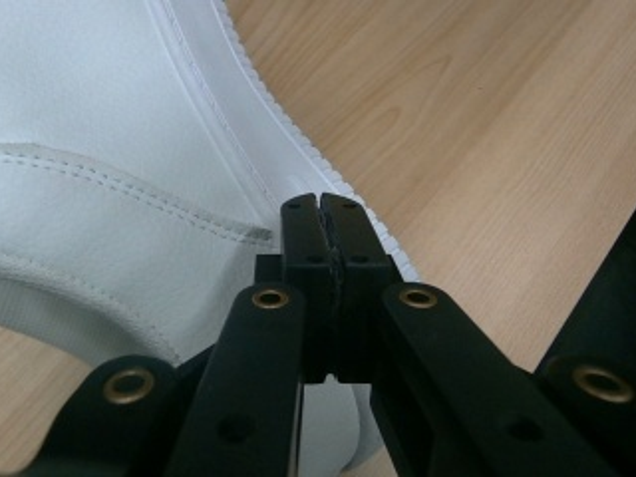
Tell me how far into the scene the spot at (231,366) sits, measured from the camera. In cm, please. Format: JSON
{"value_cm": 6.1}
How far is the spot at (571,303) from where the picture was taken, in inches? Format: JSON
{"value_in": 8.4}
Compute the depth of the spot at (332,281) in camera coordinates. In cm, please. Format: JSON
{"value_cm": 8.7}
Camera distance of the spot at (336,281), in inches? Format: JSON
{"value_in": 3.5}
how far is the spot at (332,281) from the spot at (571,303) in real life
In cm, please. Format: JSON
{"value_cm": 17.2}
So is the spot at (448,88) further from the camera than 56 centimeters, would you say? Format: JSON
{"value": false}
